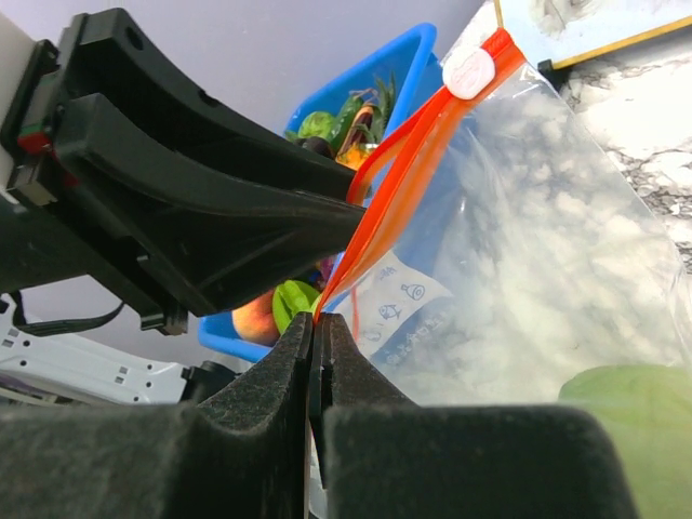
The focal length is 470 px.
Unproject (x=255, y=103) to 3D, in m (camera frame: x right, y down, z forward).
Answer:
(-0.135, -0.234, 0.700)

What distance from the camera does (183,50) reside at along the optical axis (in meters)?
0.639

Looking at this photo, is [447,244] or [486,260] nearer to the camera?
[486,260]

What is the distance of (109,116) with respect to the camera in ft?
0.419

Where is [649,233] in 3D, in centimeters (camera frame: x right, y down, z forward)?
(21.9, -1.9, 33.9)

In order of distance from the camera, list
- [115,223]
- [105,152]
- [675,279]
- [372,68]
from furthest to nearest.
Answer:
[372,68]
[675,279]
[115,223]
[105,152]

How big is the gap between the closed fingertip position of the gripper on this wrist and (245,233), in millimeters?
49

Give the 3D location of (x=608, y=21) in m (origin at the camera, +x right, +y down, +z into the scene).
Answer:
(0.229, -0.208, 0.408)

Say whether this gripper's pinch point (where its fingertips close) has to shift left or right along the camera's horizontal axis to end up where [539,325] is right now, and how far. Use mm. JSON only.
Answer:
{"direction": "right", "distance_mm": 162}

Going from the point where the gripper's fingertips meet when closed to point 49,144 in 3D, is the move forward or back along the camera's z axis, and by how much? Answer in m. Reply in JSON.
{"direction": "back", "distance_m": 0.023}

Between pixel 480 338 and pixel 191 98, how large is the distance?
1.078 ft

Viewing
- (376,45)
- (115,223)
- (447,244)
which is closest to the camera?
(115,223)

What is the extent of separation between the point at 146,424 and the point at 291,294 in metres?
0.508

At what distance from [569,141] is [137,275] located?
0.409 metres

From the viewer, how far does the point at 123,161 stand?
0.413 ft

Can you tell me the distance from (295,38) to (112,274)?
610mm

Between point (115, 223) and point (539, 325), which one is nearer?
point (115, 223)

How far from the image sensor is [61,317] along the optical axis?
74.2cm

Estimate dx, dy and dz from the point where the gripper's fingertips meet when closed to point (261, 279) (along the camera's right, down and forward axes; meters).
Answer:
(-0.027, -0.011, 0.048)

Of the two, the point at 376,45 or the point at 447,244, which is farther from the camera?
the point at 376,45

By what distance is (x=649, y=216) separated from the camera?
344mm

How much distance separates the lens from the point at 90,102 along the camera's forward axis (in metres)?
0.126

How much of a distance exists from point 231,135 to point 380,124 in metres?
0.360

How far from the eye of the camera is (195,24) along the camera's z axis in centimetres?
63.1

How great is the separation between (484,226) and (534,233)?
0.201 feet

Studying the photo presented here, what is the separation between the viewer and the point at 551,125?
46.4cm

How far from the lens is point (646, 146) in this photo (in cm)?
37.3
